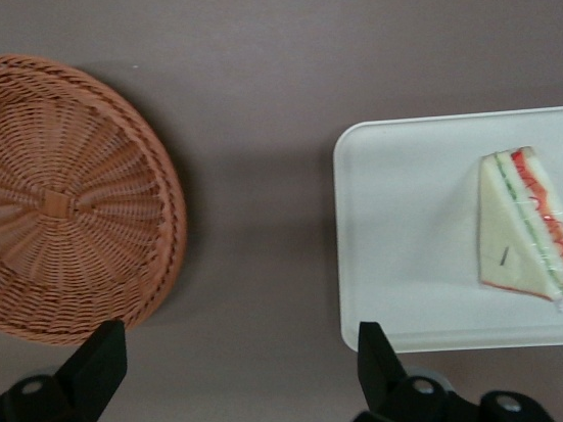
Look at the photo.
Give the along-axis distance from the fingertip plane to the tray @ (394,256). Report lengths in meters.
About 0.262 meters along the axis.

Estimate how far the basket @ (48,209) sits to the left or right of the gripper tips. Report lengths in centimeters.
22.8 centimeters to the left, approximately.

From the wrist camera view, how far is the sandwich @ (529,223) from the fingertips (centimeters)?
The gap is 30.3 centimeters.

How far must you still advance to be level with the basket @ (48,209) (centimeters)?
The basket @ (48,209): 26.3 centimeters.

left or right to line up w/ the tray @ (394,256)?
Right.

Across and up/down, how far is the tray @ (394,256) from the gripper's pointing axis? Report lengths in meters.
You'd move 0.145 meters to the right and 0.055 meters down.

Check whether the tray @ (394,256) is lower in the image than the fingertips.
No.

